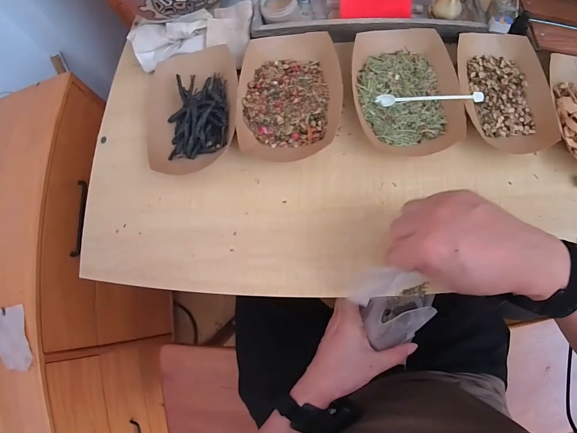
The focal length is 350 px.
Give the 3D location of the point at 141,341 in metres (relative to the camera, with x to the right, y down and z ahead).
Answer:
(-0.426, 0.357, 0.902)

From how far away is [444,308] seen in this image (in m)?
0.452

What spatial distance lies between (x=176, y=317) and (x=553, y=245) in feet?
3.663

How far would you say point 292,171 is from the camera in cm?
40.0

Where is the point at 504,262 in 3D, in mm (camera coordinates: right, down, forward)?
(157, 37, 223)

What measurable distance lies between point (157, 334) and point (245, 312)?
0.501 m

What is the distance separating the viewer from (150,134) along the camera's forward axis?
0.415 metres

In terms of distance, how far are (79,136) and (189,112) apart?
1.489ft

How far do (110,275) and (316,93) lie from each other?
0.347m

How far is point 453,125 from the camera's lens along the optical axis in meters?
0.349

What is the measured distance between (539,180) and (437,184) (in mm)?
134

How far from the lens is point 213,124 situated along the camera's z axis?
0.414 m

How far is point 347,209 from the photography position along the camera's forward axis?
14.83 inches

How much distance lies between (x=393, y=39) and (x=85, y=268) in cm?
50.6

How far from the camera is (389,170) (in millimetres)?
381

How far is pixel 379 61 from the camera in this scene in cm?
38.5

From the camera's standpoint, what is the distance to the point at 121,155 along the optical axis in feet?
1.453

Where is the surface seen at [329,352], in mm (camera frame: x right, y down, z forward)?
(42, 151, 370)
